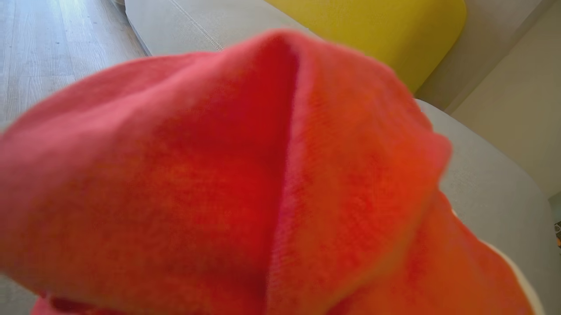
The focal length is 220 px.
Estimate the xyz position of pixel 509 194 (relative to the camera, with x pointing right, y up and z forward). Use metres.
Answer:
(0.377, -0.062, 0.342)

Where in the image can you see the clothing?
(245, 184)

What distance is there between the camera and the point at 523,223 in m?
0.291

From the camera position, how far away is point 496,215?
284 mm

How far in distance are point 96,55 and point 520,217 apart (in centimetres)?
135.8

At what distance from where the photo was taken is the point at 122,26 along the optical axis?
1.125 m

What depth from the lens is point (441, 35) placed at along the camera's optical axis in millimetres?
633

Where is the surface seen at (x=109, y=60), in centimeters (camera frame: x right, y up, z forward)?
(-70.7, 40.0, 88.5)

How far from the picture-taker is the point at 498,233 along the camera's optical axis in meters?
0.257

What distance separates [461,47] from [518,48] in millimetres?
210

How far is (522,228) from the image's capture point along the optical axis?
28.2cm

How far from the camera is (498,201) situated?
0.311 metres

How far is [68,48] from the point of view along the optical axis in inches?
33.81

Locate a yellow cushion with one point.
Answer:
(372, 30)
